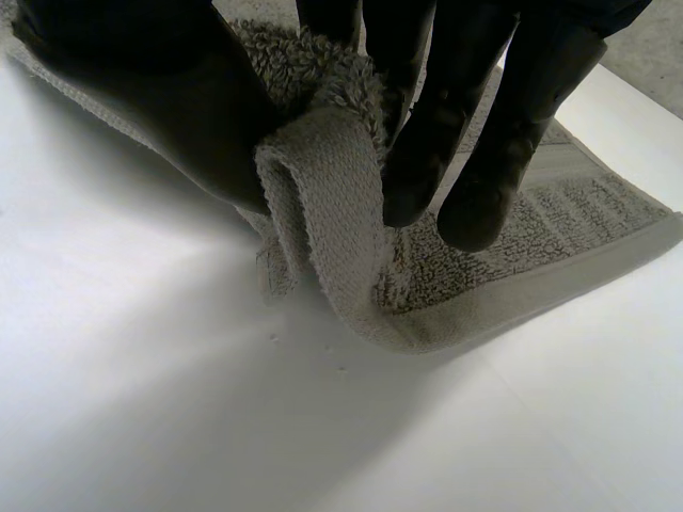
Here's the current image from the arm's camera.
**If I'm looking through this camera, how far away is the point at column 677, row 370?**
around 7.8 in

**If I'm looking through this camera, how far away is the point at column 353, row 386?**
around 5.5 in

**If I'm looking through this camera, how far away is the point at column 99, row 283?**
around 5.2 in

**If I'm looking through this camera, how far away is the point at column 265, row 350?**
around 5.4 in

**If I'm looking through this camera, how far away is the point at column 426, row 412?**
around 5.6 in

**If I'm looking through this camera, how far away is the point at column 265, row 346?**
around 5.4 in

